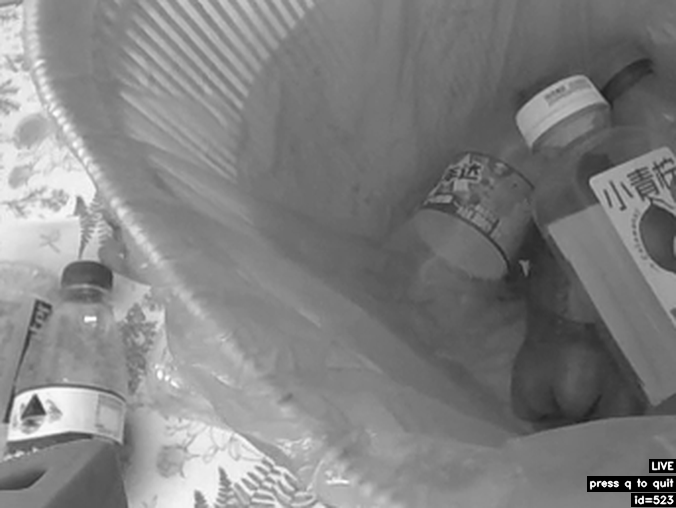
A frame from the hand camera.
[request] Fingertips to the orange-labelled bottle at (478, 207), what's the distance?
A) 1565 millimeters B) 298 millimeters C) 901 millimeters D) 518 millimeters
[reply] B
